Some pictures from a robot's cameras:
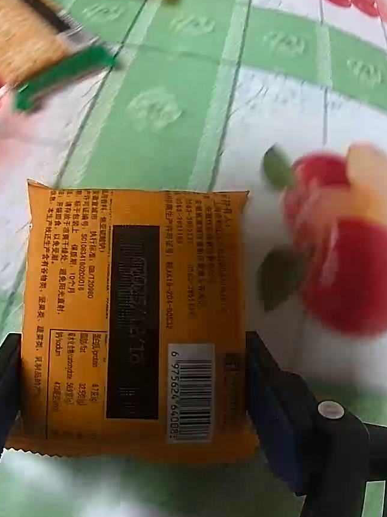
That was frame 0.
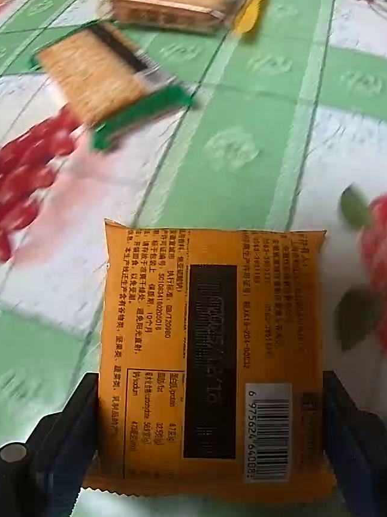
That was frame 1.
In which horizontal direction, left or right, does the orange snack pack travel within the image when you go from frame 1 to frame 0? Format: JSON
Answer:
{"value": "left"}
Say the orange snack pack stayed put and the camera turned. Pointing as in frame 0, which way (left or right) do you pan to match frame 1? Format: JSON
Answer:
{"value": "left"}
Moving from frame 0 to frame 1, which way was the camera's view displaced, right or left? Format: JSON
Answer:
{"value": "left"}
